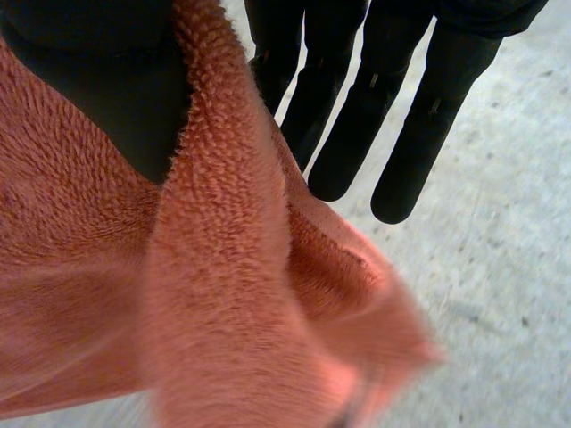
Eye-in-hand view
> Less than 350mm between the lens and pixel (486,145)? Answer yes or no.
no
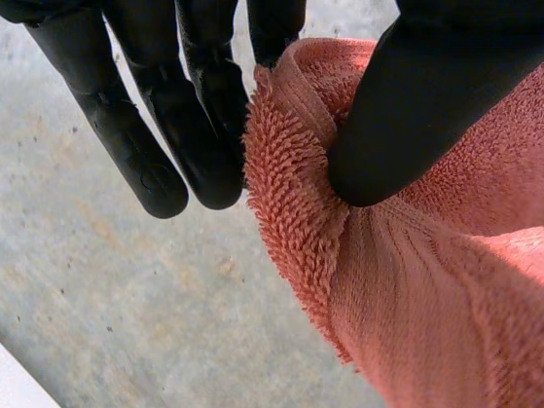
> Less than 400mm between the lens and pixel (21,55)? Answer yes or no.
no
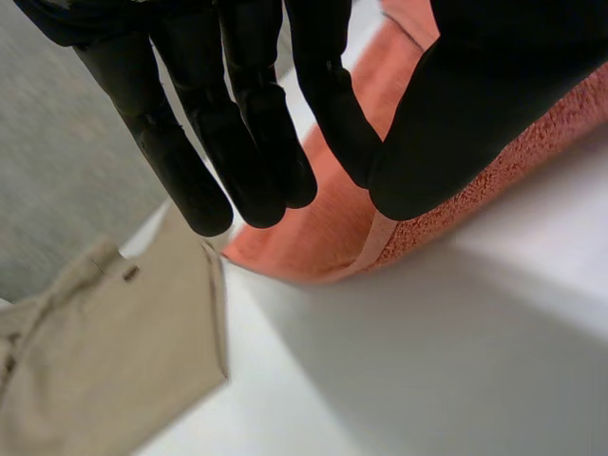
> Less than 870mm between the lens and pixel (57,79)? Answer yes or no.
yes
